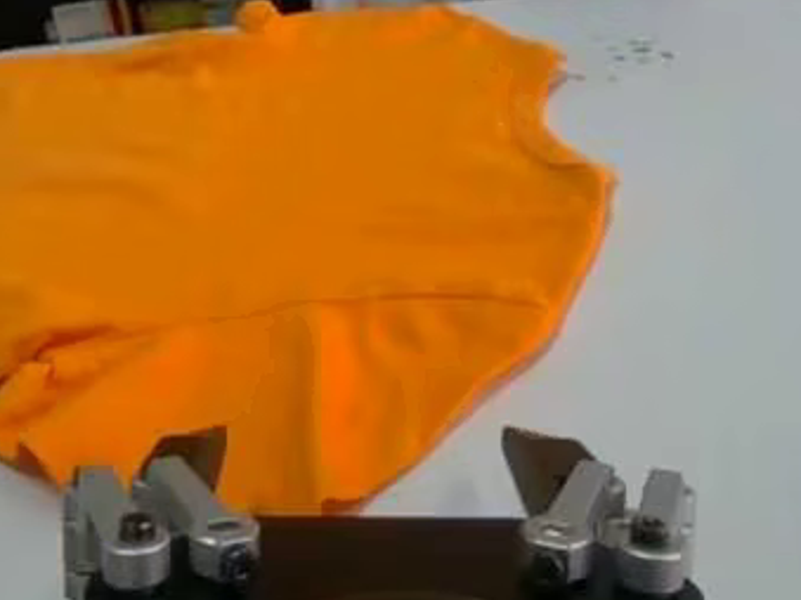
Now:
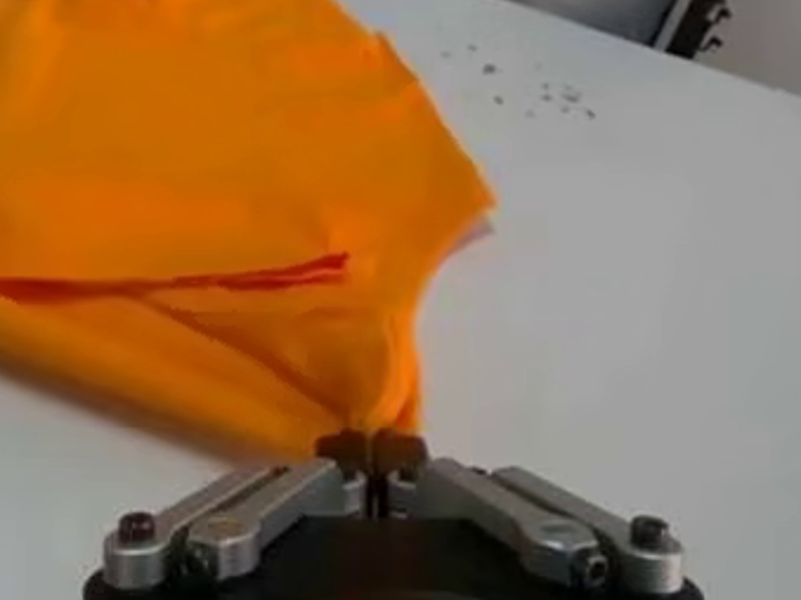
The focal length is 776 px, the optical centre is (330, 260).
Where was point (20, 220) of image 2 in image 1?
[243, 332]
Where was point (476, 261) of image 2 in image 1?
[644, 215]
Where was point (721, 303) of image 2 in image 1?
out of view
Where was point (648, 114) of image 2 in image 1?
[721, 33]
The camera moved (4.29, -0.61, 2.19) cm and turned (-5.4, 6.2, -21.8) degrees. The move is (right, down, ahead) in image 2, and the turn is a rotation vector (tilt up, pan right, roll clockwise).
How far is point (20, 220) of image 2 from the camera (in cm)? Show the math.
Same point in image 1: (243, 332)
Lens distortion: small
With the camera's turn undone = (243, 332) rotated by (5.4, -6.2, 21.8) degrees = (152, 207)
Shift in x = 152 − 20 = 132 px
Pixels from centre = 152 − 330 = -178 px
Depth = (focal length × move right − pixels from centre × move ahead) ÷ shift = (776 × 4.29 − (-178) × 2.19) ÷ 132 = (3329.04 − (-389.82)) ÷ 132 = 3718.86 ÷ 132 = 28.2 cm
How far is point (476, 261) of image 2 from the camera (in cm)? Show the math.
Same point in image 1: (644, 215)
Lens distortion: small
With the camera's turn undone = (644, 215) rotated by (5.4, -6.2, 21.8) degrees = (561, 247)
Shift in x = 561 − 476 = 85 px
Pixels from centre = 561 − 330 = 231 px
Depth = (focal length × move right − pixels from centre × move ahead) ÷ shift = (776 × 4.29 − 231 × 2.19) ÷ 85 = (3329.04 − 505.89) ÷ 85 = 2823.15 ÷ 85 = 33.2 cm
